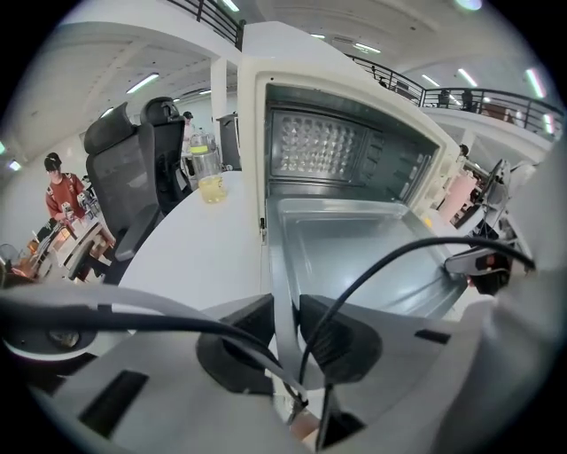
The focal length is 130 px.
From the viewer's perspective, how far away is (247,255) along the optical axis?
221 mm

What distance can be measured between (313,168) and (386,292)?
0.393m

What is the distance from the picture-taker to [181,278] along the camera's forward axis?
6.99 inches

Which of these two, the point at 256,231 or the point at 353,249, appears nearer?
the point at 353,249

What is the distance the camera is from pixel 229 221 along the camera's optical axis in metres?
0.290

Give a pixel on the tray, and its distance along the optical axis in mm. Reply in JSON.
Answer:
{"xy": [354, 258], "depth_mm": 151}

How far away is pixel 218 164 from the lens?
0.295 metres

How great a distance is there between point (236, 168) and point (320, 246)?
9.130 ft

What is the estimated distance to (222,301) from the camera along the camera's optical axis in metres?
0.162

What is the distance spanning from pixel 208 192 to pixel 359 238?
0.357 meters

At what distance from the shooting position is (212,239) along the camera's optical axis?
24.6cm

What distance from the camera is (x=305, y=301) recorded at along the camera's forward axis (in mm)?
91

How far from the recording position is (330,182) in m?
0.437

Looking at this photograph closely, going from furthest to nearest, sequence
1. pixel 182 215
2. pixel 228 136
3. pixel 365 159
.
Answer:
pixel 228 136 > pixel 365 159 > pixel 182 215

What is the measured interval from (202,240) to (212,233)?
0.025 m

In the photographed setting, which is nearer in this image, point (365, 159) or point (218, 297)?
point (218, 297)

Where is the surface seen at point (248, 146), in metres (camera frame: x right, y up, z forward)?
(-0.042, 0.094, 0.139)

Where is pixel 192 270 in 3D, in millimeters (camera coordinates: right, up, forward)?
(-155, -71, 193)
